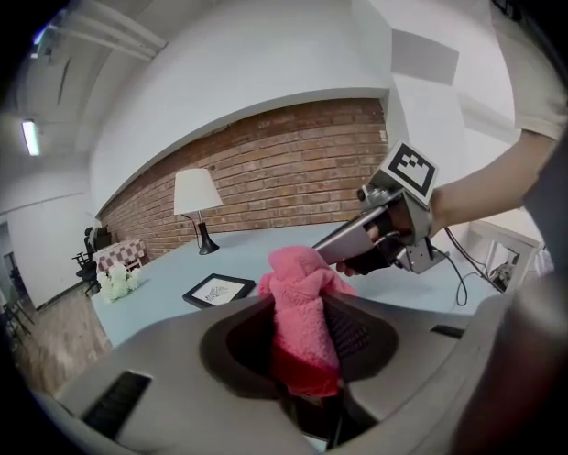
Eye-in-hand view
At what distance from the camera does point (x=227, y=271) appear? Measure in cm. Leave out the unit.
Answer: 40.2
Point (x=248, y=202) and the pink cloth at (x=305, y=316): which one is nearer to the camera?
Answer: pink cloth at (x=305, y=316)
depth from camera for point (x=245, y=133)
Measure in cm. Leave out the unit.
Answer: 69.5
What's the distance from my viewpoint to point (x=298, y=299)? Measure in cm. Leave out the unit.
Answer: 8.6
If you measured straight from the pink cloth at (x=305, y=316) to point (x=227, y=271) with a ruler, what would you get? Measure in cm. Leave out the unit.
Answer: 37.8
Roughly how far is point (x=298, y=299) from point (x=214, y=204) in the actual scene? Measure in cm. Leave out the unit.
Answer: 54.2
